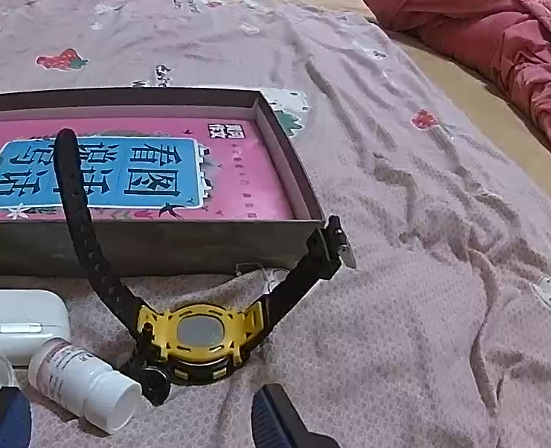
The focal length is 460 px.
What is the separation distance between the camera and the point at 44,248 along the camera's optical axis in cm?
22.2

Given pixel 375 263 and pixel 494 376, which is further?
pixel 375 263

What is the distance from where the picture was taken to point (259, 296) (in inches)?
9.49

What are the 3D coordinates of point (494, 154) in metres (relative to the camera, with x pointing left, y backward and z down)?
(-0.280, -0.522, -0.091)

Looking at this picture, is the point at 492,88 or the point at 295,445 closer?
the point at 295,445

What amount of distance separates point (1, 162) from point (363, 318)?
0.976ft

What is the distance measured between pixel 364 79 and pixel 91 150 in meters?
0.427

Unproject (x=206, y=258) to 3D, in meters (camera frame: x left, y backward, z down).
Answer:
(0.037, -0.245, 0.019)

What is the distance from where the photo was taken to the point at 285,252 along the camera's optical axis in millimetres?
253

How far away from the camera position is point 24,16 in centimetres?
71.9

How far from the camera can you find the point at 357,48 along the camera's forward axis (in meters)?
0.758

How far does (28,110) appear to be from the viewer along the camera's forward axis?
38.7 cm

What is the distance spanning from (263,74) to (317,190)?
0.296m

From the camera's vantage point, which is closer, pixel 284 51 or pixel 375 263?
pixel 375 263

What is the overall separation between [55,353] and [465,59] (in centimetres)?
104.4

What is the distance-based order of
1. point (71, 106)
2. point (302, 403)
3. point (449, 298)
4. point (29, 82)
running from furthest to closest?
point (29, 82) → point (71, 106) → point (449, 298) → point (302, 403)

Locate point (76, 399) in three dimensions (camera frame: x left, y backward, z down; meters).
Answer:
(0.080, -0.165, 0.072)

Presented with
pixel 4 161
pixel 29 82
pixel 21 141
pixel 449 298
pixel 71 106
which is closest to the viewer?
pixel 449 298

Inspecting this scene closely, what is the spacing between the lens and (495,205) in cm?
38.6

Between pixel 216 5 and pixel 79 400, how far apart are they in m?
0.945

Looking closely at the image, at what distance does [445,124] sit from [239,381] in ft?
1.530

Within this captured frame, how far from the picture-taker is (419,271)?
30.3 cm

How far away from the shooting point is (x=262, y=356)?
0.214m
